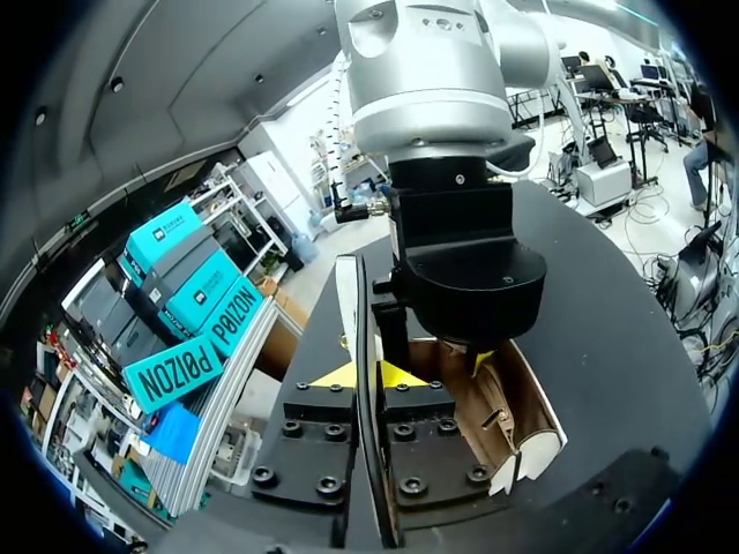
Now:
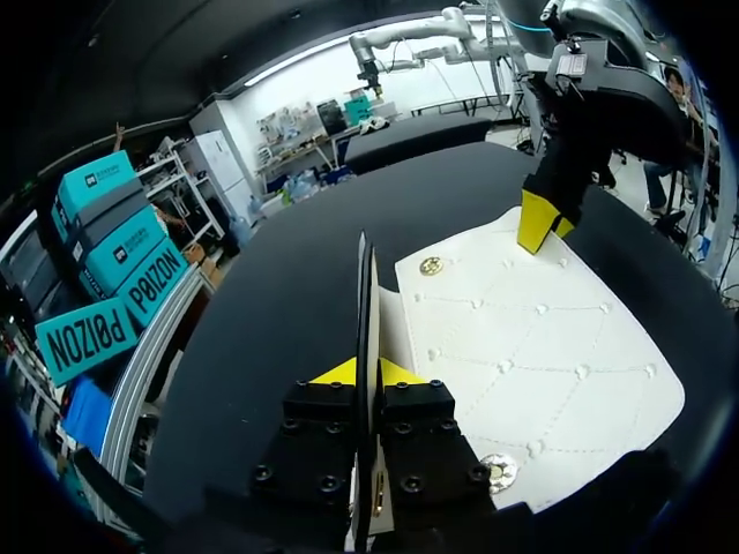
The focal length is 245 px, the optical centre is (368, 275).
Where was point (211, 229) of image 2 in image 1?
[274, 246]
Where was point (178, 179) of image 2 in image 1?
[235, 202]
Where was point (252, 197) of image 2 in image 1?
[311, 212]
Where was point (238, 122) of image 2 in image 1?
[287, 141]
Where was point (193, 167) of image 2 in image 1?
[249, 189]
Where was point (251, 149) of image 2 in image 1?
[304, 165]
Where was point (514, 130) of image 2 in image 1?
[559, 124]
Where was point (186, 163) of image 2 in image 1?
[241, 186]
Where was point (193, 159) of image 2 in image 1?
[248, 181]
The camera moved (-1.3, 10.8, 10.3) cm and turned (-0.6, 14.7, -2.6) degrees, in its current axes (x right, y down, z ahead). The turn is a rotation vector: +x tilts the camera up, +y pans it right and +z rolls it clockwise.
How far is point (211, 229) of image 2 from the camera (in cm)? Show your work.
Match in image 1: (274, 246)
Lens distortion: too large to triangulate
Depth: about 313.1 cm
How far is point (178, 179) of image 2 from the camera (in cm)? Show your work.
Match in image 1: (235, 202)
Lens distortion: too large to triangulate
Depth: about 248.5 cm
